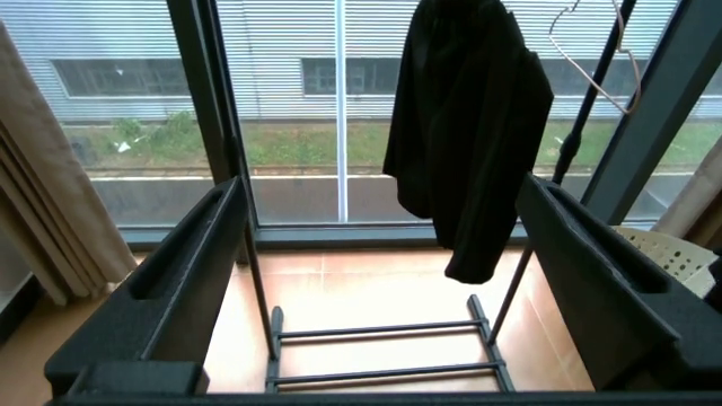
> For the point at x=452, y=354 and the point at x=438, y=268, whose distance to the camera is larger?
point at x=438, y=268
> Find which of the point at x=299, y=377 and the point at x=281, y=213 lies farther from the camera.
point at x=281, y=213
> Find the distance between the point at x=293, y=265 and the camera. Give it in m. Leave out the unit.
1.54
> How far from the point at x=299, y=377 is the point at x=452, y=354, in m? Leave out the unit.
0.51
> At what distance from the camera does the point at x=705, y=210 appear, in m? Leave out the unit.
1.25
